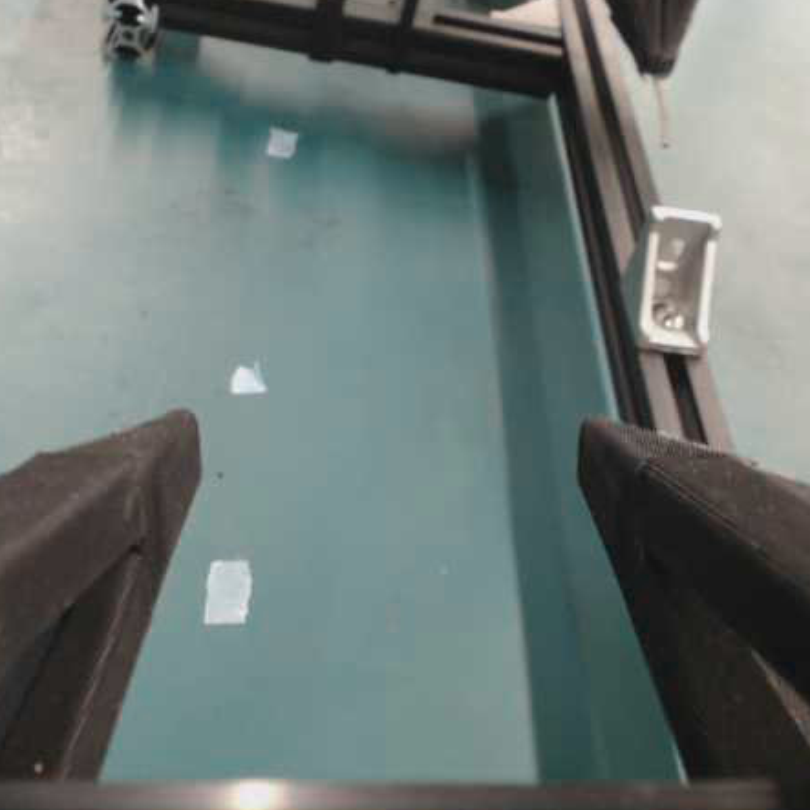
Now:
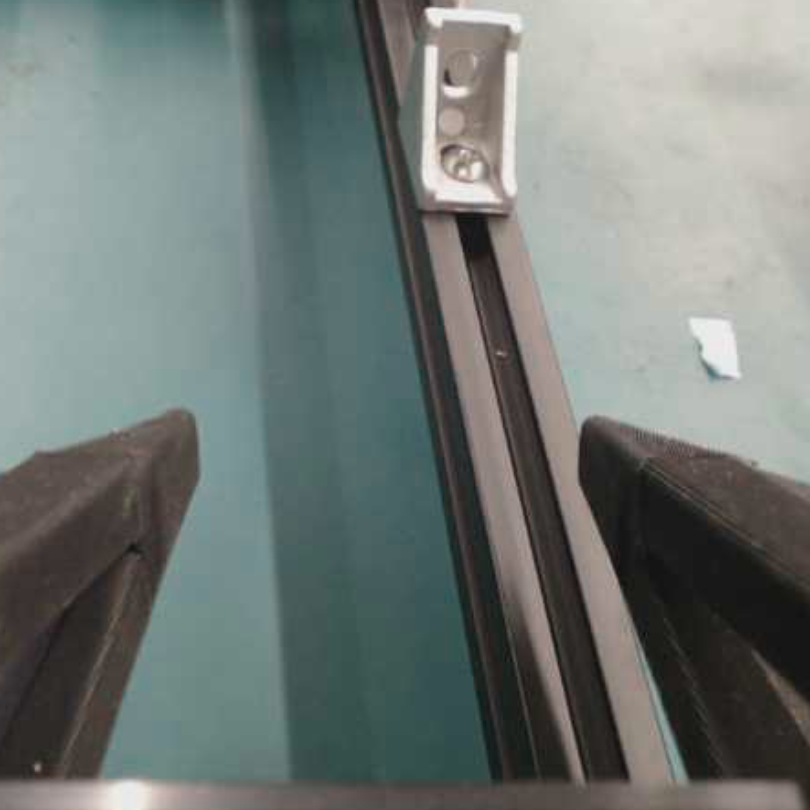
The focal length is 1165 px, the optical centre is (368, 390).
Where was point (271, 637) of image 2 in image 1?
[517, 639]
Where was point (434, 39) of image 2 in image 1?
[656, 228]
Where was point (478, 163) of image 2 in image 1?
[680, 318]
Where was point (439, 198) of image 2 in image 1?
[652, 340]
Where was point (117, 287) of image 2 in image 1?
[400, 386]
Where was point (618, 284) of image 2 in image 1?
[771, 419]
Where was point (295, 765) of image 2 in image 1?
[536, 726]
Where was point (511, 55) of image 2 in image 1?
[711, 244]
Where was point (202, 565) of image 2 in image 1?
[467, 585]
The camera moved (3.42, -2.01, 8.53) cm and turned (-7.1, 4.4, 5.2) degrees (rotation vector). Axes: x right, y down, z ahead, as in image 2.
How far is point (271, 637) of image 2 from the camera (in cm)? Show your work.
Match in image 1: (517, 639)
Lens distortion: small
Without the rotation = (517, 639) rotated by (7.1, -4.4, -5.2) degrees = (440, 480)
Disparity in x = 440 − 271 = 169 px
Pixels from centre = 440 − 368 = 72 px
Depth = (focal length × move right − pixels from centre × move ahead) ÷ disparity = (1165 × 3.42 − 72 × 8.53) ÷ 169 = (3984.3 − 614.16) ÷ 169 = 3370.14 ÷ 169 = 19.9 cm
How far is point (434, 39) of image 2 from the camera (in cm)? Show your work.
Match in image 1: (656, 228)
Lens distortion: small
Without the rotation = (656, 228) rotated by (7.1, -4.4, -5.2) degrees = (546, 59)
Disparity in x = 546 − 434 = 112 px
Pixels from centre = 546 − 368 = 178 px
Depth = (focal length × move right − pixels from centre × move ahead) ÷ disparity = (1165 × 3.42 − 178 × 8.53) ÷ 112 = (3984.3 − 1518.34) ÷ 112 = 2465.96 ÷ 112 = 22.0 cm
